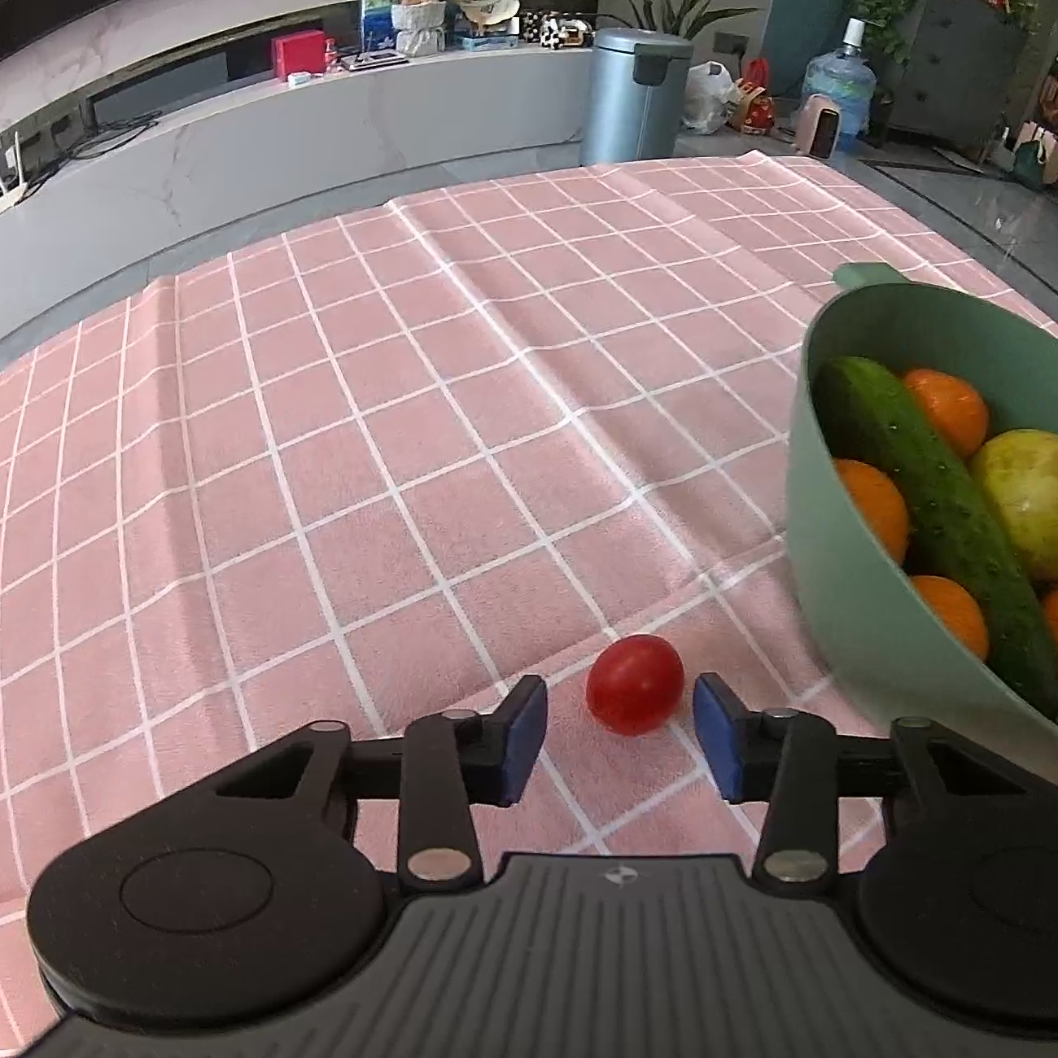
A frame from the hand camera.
Input: If a cloth is pulled across the picture starting from the left edge, which gets covered first: the dark green cucumber or the small round red tomato near 637,677?
A: the dark green cucumber
B: the small round red tomato
Output: B: the small round red tomato
Input: Numbering the items starting from the image's left edge, which gets number 1, the dark green cucumber or the small round red tomato near 637,677?
A: the small round red tomato
B: the dark green cucumber
Output: A: the small round red tomato
Input: If the photo were flipped upside down, which of the small round red tomato near 637,677 or the dark green cucumber would end up nearer the top edge?
A: the small round red tomato
B: the dark green cucumber
Output: A: the small round red tomato
